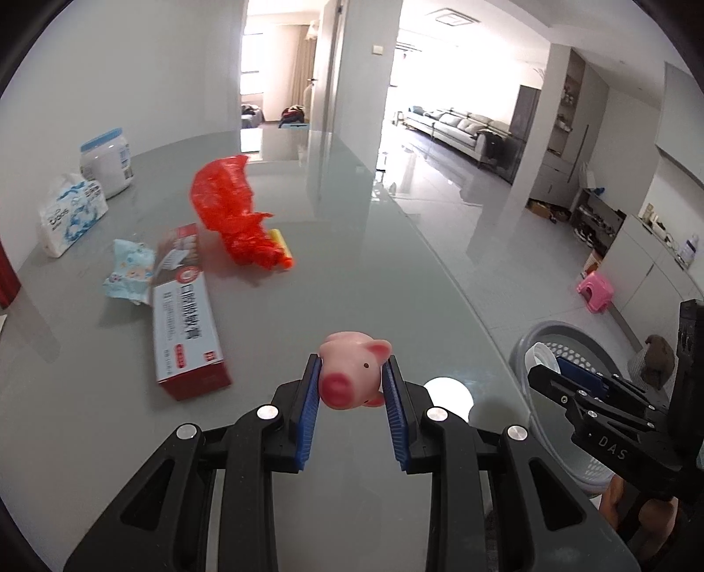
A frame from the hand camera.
- sensor-to-surface at (261, 486) distance: 4.8 cm.
- closer to viewer the surface at (406, 397) vs the surface at (358, 347): The surface at (406, 397).
- the surface at (358, 347) distance from the surface at (367, 234): 27.6 cm.
